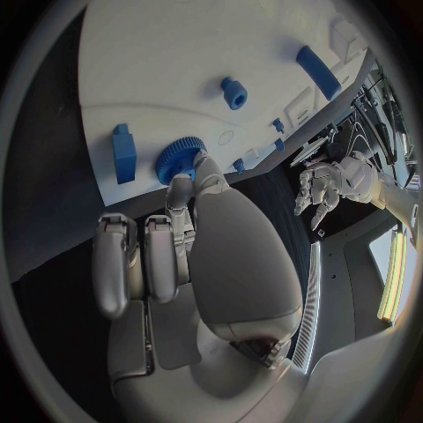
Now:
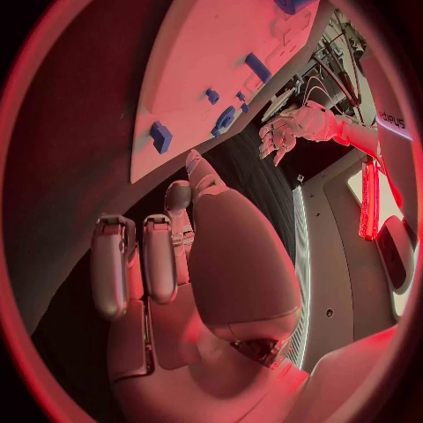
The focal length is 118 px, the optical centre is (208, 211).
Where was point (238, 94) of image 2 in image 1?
[275, 122]
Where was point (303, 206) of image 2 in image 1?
[320, 264]
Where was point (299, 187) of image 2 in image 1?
[318, 242]
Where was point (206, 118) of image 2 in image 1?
[226, 142]
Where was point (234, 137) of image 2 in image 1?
[259, 177]
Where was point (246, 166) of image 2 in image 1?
[268, 210]
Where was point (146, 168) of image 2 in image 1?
[126, 193]
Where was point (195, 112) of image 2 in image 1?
[205, 125]
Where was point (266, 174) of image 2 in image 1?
[287, 223]
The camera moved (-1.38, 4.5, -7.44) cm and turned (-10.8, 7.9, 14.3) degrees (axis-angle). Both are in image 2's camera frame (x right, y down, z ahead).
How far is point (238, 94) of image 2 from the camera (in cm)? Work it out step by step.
Same point in image 1: (275, 122)
Lens distortion: too large to triangulate
Estimated depth ≈ 20.7 cm
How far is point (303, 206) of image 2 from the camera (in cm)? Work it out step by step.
Same point in image 1: (320, 264)
Lens distortion: too large to triangulate
Estimated depth ≈ 207.0 cm
